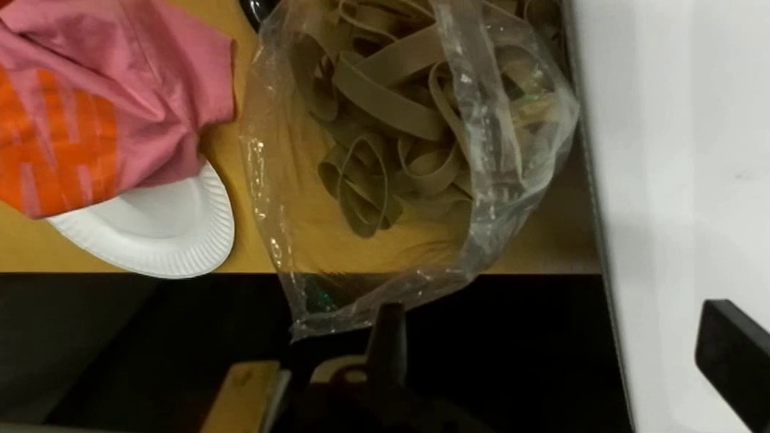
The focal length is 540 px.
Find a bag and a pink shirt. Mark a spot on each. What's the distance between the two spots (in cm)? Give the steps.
Bag: pixel (410, 115), depth ≈ 22.0 cm
Pink shirt: pixel (109, 87), depth ≈ 37.5 cm
Offset across the image ≈ 23.1 cm
Depth offset = 37.5 - 22.0 = 15.5 cm
Distance = sqrt(offset across the image^2 + depth offset^2) = sqrt(23.1^2 + 15.5^2) = 27.8 cm
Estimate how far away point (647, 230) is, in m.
0.250
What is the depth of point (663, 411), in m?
0.341
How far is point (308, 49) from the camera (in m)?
0.235
